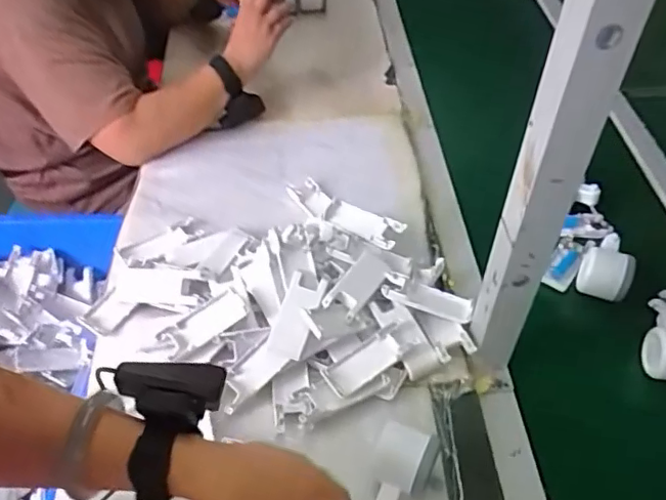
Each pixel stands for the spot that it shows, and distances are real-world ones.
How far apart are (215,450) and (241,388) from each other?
20.6 cm

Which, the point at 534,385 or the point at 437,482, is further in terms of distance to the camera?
the point at 534,385

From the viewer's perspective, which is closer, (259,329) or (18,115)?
(259,329)

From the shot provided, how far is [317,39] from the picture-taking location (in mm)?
1161

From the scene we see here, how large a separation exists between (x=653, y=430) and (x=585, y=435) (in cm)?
7.7

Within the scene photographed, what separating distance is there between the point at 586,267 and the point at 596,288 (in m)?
0.028

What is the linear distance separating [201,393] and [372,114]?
670 millimetres

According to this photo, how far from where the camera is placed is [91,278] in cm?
89.8

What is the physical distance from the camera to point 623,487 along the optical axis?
26.95 inches

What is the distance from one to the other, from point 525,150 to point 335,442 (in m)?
0.313

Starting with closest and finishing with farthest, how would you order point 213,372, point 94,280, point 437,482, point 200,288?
1. point 213,372
2. point 437,482
3. point 200,288
4. point 94,280

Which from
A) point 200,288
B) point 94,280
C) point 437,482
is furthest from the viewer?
point 94,280

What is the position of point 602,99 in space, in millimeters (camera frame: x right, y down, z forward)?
(192, -105, 420)

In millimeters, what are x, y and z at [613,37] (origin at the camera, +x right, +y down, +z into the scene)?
(176, -132, 374)

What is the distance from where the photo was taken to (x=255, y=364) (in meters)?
0.599

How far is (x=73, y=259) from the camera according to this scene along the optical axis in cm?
88.7

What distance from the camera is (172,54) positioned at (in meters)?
0.904

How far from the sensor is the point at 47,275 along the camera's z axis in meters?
0.878

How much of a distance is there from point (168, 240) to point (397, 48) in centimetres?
55.1

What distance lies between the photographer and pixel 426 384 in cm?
61.3

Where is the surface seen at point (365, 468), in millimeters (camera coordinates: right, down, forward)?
(30, 204, 522)

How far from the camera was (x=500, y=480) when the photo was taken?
541 millimetres

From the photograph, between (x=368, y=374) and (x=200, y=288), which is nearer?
(x=368, y=374)
